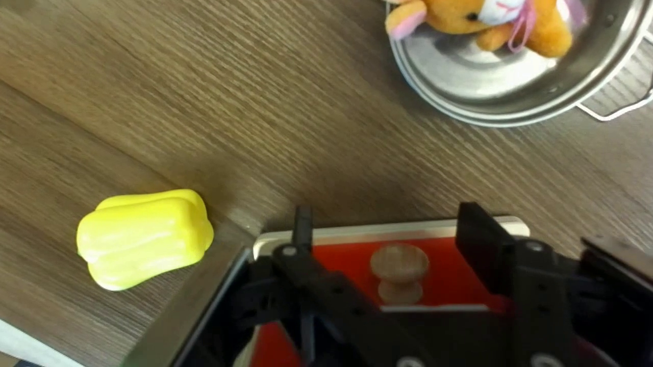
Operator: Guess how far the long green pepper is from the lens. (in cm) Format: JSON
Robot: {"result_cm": null}
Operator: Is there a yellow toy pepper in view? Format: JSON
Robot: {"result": true}
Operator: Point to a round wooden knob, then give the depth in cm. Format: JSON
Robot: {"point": [399, 263], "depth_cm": 17.5}
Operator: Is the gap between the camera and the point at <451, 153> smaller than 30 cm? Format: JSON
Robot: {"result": true}
